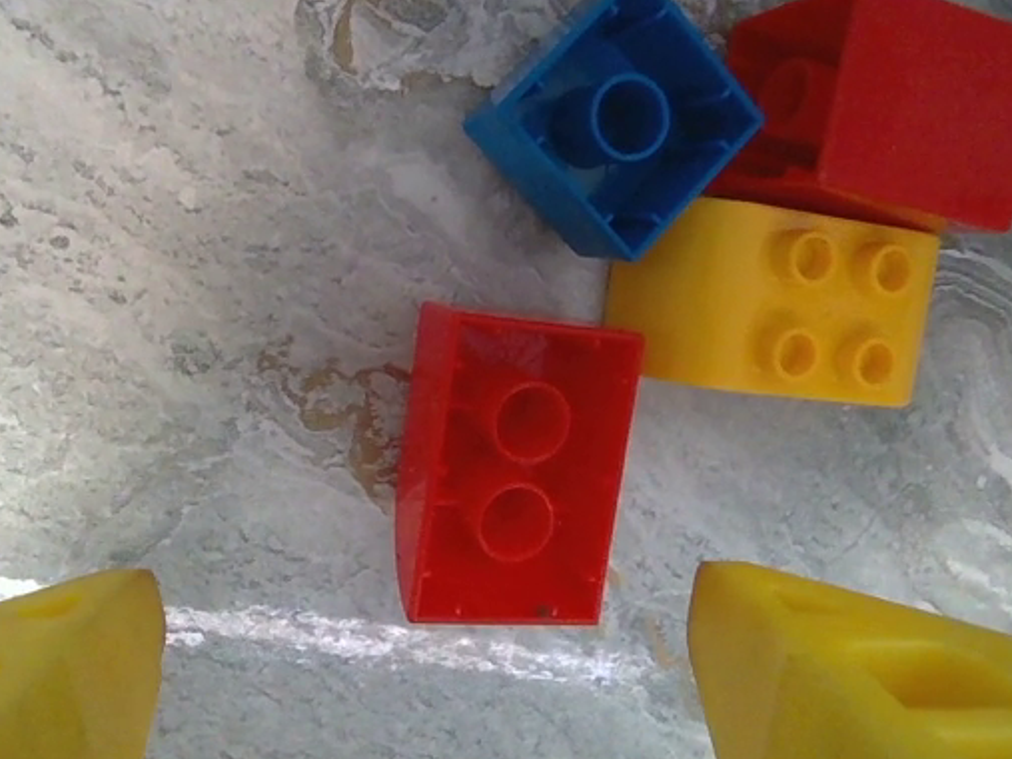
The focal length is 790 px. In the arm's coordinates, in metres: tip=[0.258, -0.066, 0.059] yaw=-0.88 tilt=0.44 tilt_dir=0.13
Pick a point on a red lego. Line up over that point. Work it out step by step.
Red lego: pixel (517, 422)
Spot straight below the gripper: (358, 493)
Offset right in the picture ≈ 0.024 m
Offset up in the picture ≈ 0.015 m
Picture right, in the arm's axes = (cos(yaw), sin(yaw)) = (cos(-0.88), sin(-0.88)) = (0.637, -0.771)
Picture up, in the arm's axes = (-sin(yaw), cos(yaw)) = (0.771, 0.637)
Move = offset right × picture right + offset up × picture up = 0.024 × (0.637, -0.771) + 0.015 × (0.771, 0.637) = (0.027, -0.009) m
Goal = tip + move = (0.258, -0.066) + (0.027, -0.009) = (0.285, -0.075) m
Distance to move = √(0.027² + (-0.009)²) = 0.028 m
Lined up already (within 0.02 m)? 0.028 ≥ 0.02, so no
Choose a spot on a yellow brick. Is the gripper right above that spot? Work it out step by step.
Yellow brick: pixel (753, 298)
Spot straight below the gripper: (358, 493)
Offset right in the picture ≈ 0.063 m
Offset up in the picture ≈ 0.034 m
Picture right, in the arm's axes = (cos(yaw), sin(yaw)) = (cos(-0.88), sin(-0.88)) = (0.637, -0.771)
Picture up, in the arm's axes = (-sin(yaw), cos(yaw)) = (0.771, 0.637)
Move = offset right × picture right + offset up × picture up = 0.063 × (0.637, -0.771) + 0.034 × (0.771, 0.637) = (0.066, -0.027) m
Goal = tip + move = (0.258, -0.066) + (0.066, -0.027) = (0.324, -0.093) m
Distance to move = √(0.066² + (-0.027)²) = 0.071 m
Lined up (within 0.02 m)? 0.071 ≥ 0.02, so no
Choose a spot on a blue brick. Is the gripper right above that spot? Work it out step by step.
Blue brick: pixel (621, 118)
Spot straight below the gripper: (358, 493)
Offset right in the picture ≈ 0.040 m
Offset up in the picture ≈ 0.063 m
Picture right, in the arm's axes = (cos(yaw), sin(yaw)) = (cos(-0.88), sin(-0.88)) = (0.637, -0.771)
Picture up, in the arm's axes = (-sin(yaw), cos(yaw)) = (0.771, 0.637)
Move = offset right × picture right + offset up × picture up = 0.040 × (0.637, -0.771) + 0.063 × (0.771, 0.637) = (0.074, 0.009) m
Goal = tip + move = (0.258, -0.066) + (0.074, 0.009) = (0.332, -0.057) m
Distance to move = √(0.074² + 0.009²) = 0.075 m
Lined up (within 0.02 m)? 0.075 ≥ 0.02, so no
